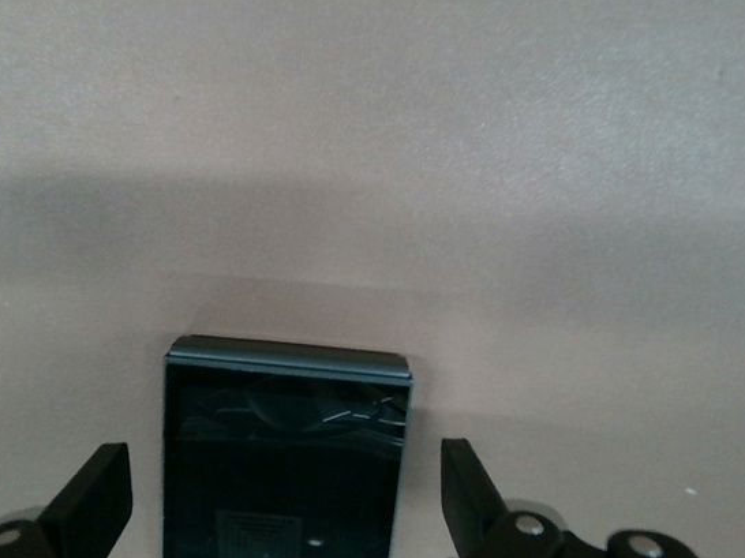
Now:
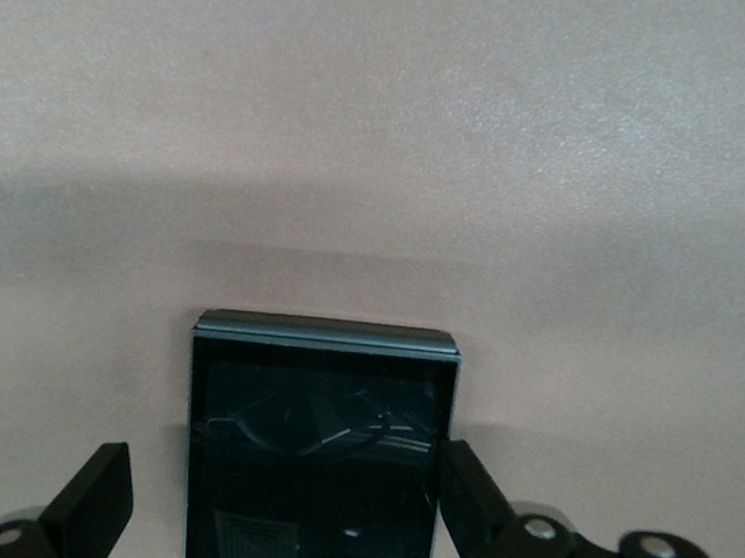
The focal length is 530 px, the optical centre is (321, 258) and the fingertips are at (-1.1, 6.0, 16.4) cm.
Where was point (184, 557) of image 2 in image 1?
out of view
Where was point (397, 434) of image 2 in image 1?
[362, 441]
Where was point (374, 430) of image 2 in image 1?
[338, 443]
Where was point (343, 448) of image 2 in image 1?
[312, 455]
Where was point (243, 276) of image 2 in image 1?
[214, 306]
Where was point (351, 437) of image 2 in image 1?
[316, 449]
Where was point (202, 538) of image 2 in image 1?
[178, 547]
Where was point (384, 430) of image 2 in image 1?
[347, 442]
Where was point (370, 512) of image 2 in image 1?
[332, 523]
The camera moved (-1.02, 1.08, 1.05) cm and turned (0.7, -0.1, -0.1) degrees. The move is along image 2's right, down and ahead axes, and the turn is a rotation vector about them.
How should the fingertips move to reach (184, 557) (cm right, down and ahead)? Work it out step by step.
Match in image 1: out of view, so can't triangulate
Estimated depth ~ 15.5 cm
Right of the camera = (x - centre x) * depth / focal length = (184 - 321) * 15.5 / 530 = -4.0 cm
Down from the camera = (y - centre y) * depth / focal length = (557 - 258) * 15.5 / 530 = 8.7 cm
From the fingertips = (right, down, depth) - fingertips = (-4.0, 8.7, 15.5) - (-1.1, 6.0, 16.4) = (-2.9, 2.7, -0.9) cm
If I closed now, would that point be between the fingertips? no
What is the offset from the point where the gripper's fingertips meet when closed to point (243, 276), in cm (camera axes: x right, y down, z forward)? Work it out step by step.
Match in image 1: (214, 306)
Lens distortion: small
Without the rotation = (214, 306) rotated by (-0.7, 0.1, 0.1) degrees = (215, 312)
Disparity in y = 312 - 276 = 36 px
Pixels from centre = 312 - 258 = 54 px
Depth = (focal length * move down - pixels from centre * move ahead) / disparity = (530 * 1.08 - 54 * 1.05) / 36 = (572.4 - 56.7) / 36 = 515.7 / 36 = 14.3 cm
Right of the camera = (x - centre x) * depth / focal length = (243 - 321) * 14.3 / 530 = -2.1 cm
Down from the camera = (y - centre y) * depth / focal length = (276 - 258) * 14.3 / 530 = 0.5 cm
From the fingertips = (right, down, depth) - fingertips = (-2.1, 0.5, 14.3) - (-1.1, 6.0, 16.4) = (-1.0, -5.5, -2.1) cm
If I closed now, would that point be between the fingertips? no
